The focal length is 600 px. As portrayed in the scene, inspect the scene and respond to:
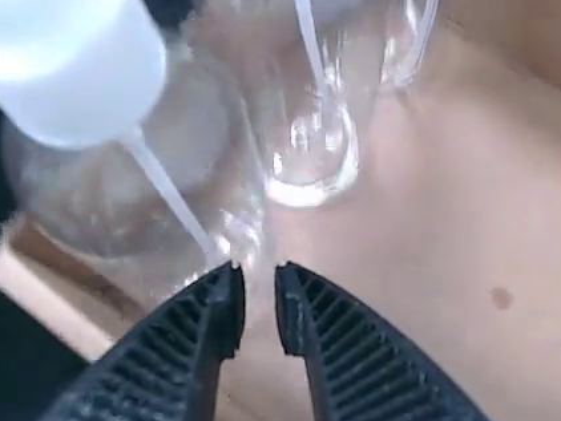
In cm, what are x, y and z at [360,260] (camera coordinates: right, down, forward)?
(2.4, 1.5, 18.2)

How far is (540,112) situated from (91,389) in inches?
6.42

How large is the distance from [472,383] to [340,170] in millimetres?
74

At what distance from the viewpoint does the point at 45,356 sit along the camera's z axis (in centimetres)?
17.8

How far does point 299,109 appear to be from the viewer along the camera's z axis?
0.643ft

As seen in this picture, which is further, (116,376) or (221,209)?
(221,209)

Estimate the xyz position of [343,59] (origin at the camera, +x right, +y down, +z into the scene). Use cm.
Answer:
(2.1, -5.0, 19.9)

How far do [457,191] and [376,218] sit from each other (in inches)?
1.06

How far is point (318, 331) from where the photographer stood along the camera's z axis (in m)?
0.11

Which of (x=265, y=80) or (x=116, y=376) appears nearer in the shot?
(x=116, y=376)

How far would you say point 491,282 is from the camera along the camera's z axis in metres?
0.18

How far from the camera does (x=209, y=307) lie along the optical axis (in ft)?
0.36

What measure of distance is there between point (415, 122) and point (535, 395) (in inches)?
3.50

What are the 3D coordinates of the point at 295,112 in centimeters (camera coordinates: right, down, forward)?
(0.5, -3.2, 19.6)

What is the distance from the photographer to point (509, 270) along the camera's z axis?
0.18 meters

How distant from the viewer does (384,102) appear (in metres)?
0.20

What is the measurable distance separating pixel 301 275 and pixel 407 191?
7.8cm

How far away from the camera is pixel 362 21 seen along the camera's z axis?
0.20 meters

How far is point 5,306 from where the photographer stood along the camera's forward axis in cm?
18.3

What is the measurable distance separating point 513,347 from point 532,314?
0.01 meters

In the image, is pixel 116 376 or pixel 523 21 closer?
pixel 116 376
